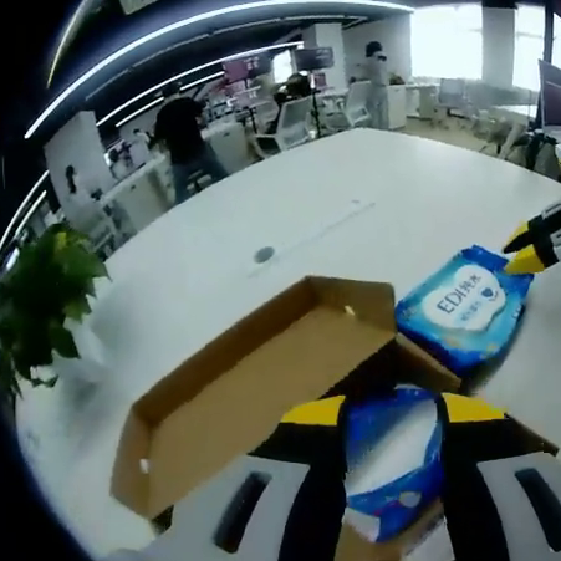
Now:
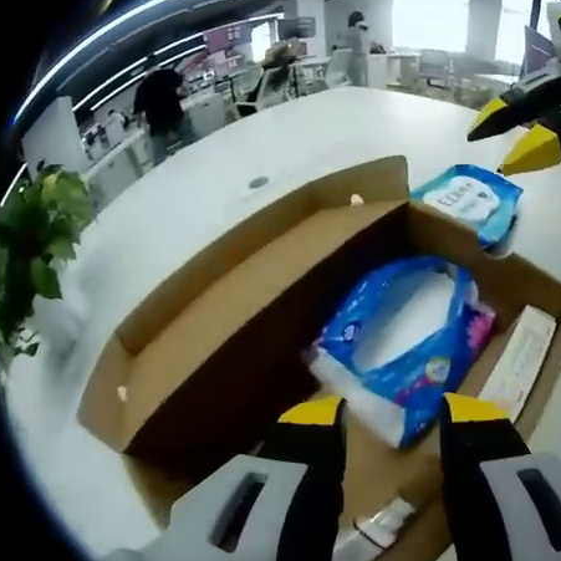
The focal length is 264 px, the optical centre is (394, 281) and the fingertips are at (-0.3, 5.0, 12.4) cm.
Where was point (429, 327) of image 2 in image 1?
[406, 467]
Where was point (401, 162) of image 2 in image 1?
[389, 290]
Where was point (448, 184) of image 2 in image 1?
[451, 279]
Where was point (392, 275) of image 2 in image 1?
[376, 414]
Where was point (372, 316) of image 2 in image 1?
[357, 448]
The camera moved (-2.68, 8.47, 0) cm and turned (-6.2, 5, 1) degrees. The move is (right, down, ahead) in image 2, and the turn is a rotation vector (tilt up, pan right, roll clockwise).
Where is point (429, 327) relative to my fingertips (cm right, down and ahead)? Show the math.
In image 1: (406, 467)
Lens distortion: too large to triangulate
Estimated depth ≈ 18.4 cm
Right of the camera = (x - centre x) · depth / focal length = (429 - 394) · 18.4 / 264 = 2.4 cm
Down from the camera = (y - centre y) · depth / focal length = (327 - 281) · 18.4 / 264 = 3.2 cm
Offset = (right, down, depth) - fingertips = (2.4, 3.2, 18.4) - (-0.3, 5.0, 12.4) = (2.7, -1.8, 6.0) cm
Is that point where the fingertips would close? no
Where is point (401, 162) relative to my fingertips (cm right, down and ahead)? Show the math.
In image 1: (389, 290)
Lens distortion: too large to triangulate
Estimated depth ≈ 20.2 cm
Right of the camera ≈ 0.6 cm
Down from the camera ≈ -9.9 cm
Offset = (right, down, depth) - fingertips = (0.6, -9.9, 20.2) - (-0.3, 5.0, 12.4) = (0.9, -14.9, 7.8) cm
Is that point where the fingertips would close? no
